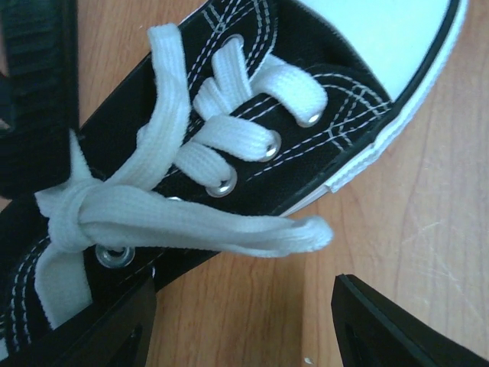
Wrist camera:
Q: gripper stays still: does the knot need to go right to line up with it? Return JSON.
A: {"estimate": true}
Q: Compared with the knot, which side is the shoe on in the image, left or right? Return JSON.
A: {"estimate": "right"}
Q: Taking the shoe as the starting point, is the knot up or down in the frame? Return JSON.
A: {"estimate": "down"}
